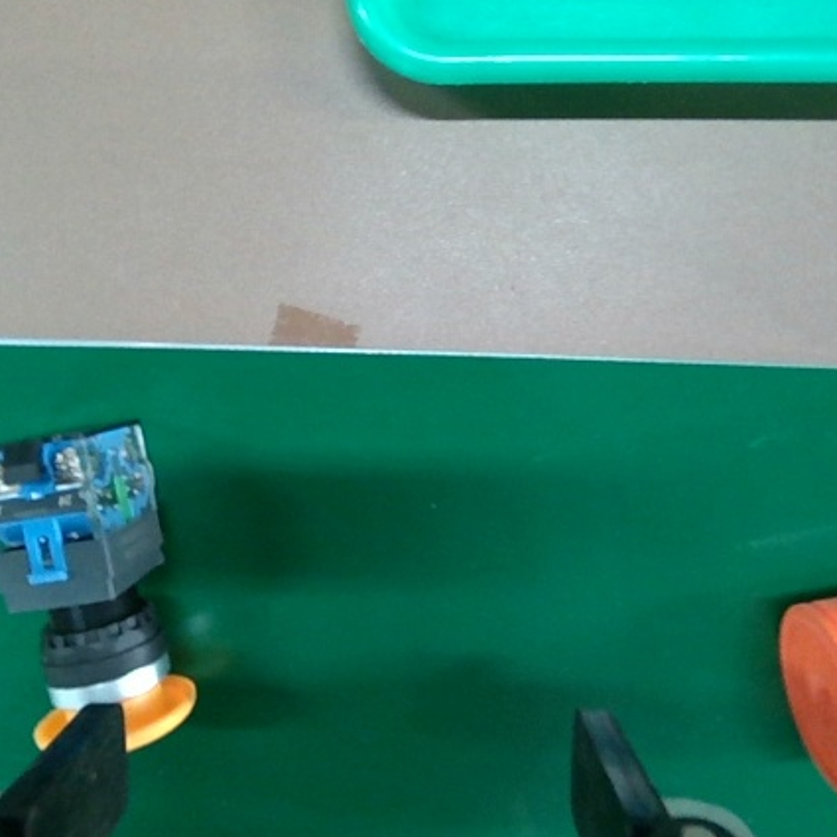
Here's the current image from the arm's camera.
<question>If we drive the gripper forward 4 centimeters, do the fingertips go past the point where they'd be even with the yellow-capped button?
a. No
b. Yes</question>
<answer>b</answer>
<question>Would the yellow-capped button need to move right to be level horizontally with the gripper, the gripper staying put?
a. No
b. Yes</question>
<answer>b</answer>
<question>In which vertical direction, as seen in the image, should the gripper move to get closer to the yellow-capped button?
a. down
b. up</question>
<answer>b</answer>
